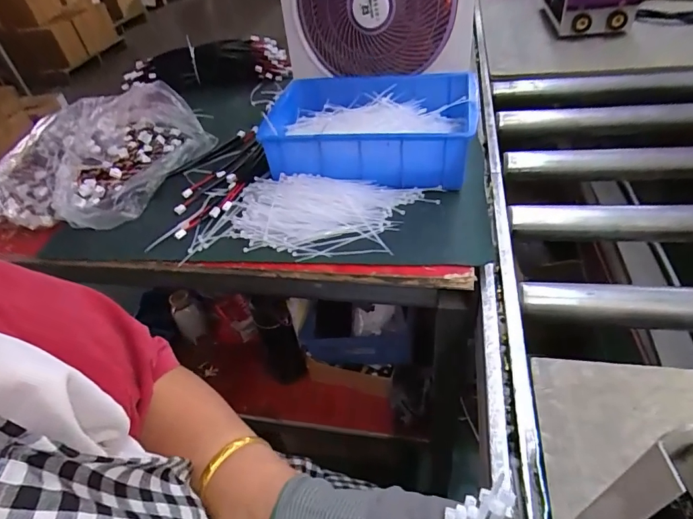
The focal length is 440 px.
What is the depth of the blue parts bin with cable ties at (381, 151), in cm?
64.9
